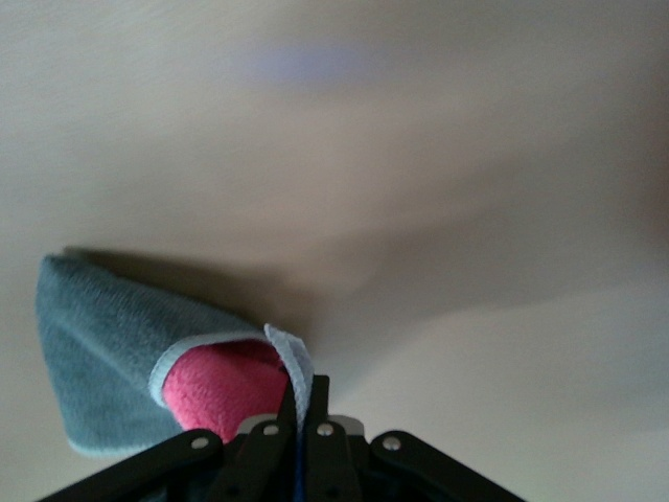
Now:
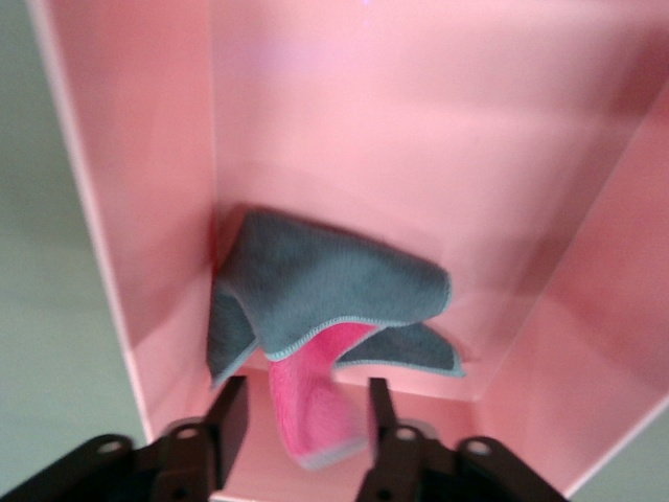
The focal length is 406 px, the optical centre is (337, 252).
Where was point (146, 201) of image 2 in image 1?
out of view
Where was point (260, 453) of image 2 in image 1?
out of view
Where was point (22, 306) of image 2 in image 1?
[484, 372]
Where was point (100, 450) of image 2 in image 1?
on the gripper
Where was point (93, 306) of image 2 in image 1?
[596, 338]
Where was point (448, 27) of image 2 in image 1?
out of view
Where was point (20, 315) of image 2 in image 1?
[476, 386]
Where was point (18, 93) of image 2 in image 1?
out of view
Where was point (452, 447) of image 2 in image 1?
on the gripper
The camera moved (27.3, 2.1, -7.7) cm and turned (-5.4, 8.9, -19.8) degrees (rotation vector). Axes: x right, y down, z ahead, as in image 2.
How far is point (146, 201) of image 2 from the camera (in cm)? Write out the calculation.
Same point in image 1: out of view, so can't triangulate
Depth by eye ≈ 17.3 cm
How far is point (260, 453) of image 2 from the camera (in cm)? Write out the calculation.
Same point in image 1: out of view, so can't triangulate
Depth by eye ≈ 28.6 cm
